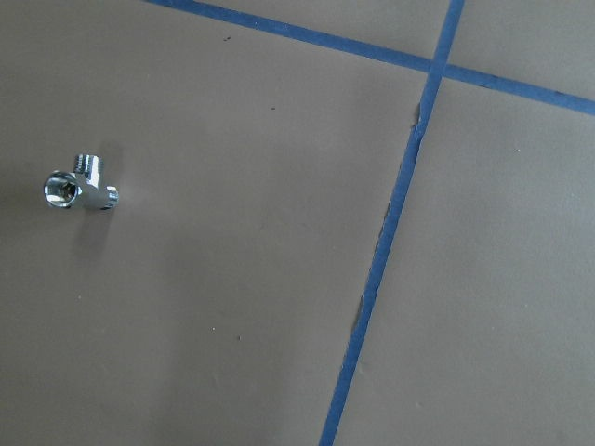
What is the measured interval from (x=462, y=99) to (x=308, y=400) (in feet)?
0.830

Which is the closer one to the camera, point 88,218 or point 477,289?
point 477,289

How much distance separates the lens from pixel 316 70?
1.075ft

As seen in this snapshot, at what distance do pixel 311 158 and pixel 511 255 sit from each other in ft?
0.537

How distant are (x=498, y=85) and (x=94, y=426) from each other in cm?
40.6

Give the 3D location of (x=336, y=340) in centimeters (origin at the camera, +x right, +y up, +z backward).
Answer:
(2.8, -9.0, -32.4)

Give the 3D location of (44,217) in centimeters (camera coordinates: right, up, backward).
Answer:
(-20.4, 0.3, -34.4)

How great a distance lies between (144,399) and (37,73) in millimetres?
274

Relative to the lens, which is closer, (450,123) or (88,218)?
(450,123)

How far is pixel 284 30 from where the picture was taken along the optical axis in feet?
1.082

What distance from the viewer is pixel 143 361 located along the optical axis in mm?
336

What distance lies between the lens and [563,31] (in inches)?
12.34

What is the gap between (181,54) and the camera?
33.6 cm

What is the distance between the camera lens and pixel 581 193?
312 mm

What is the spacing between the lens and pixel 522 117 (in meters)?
0.315

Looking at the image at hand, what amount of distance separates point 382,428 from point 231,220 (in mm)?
194

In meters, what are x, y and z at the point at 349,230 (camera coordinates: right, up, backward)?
(0.038, -0.007, -0.324)

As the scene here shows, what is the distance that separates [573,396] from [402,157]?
0.701 ft

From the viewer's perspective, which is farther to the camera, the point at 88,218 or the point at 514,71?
the point at 88,218

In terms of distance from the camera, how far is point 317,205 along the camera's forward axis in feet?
1.071

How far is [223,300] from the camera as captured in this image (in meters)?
0.332
